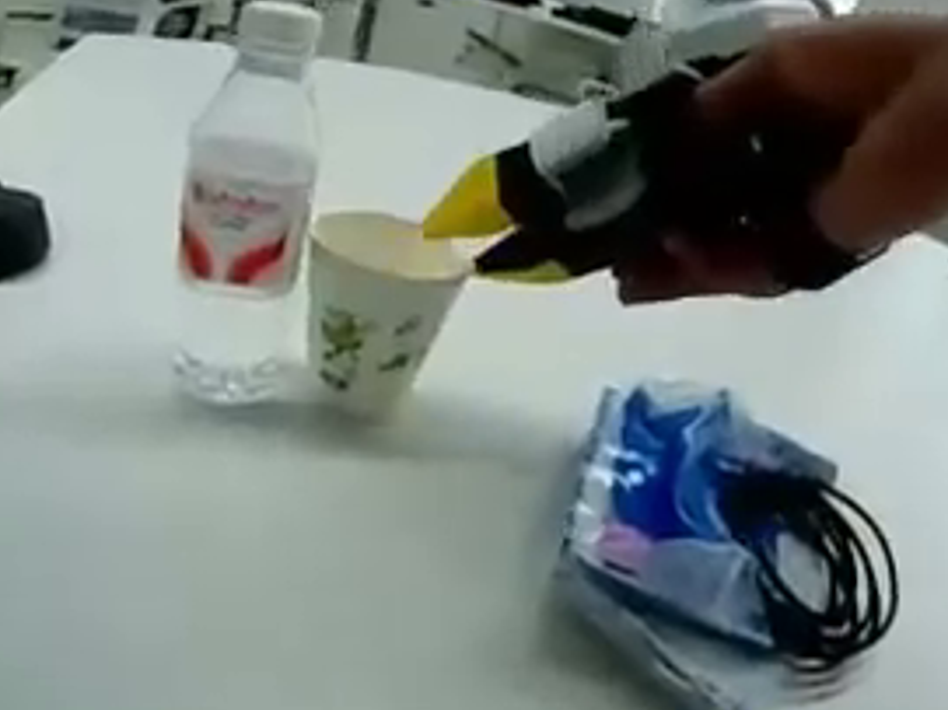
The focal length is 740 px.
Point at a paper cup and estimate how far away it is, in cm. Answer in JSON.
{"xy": [383, 285], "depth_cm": 30.4}
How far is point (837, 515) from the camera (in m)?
0.343
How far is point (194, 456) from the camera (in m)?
0.307
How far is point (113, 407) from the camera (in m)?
0.318
